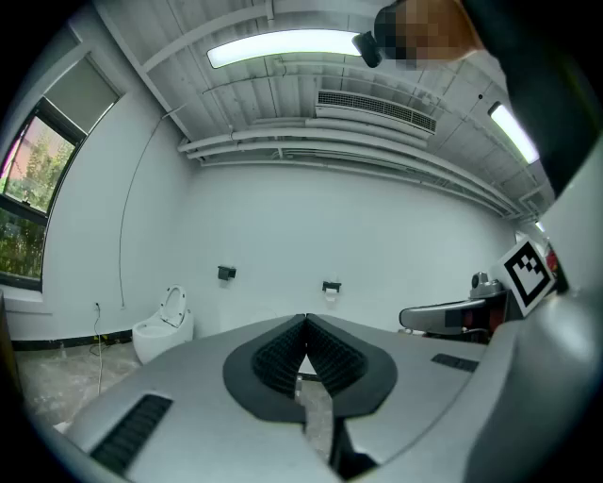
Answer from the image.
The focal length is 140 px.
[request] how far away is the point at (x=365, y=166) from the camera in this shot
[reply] Roughly 1.59m.
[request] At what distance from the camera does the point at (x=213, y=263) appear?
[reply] It's roughly 1.50m from the lens.
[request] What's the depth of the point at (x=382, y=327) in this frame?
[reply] It's about 1.22m away.
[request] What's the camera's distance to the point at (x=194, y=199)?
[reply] The depth is 1.72m.
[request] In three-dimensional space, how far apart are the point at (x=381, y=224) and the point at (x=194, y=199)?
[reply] About 2.48m apart.
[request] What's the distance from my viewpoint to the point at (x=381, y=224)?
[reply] Roughly 1.47m.
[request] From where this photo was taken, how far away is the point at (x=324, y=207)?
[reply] Maybe 1.56m.
